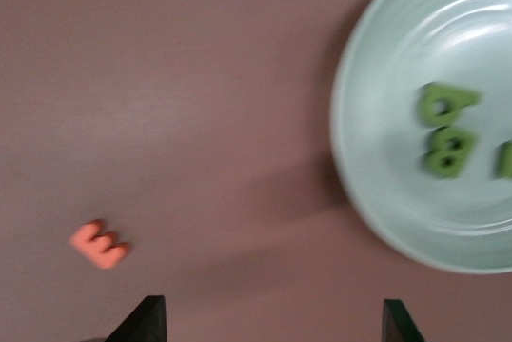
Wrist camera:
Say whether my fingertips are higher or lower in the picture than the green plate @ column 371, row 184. Lower.
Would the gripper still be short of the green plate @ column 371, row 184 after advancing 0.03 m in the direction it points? Yes.
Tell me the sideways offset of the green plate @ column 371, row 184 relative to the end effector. Right 2.2 in.
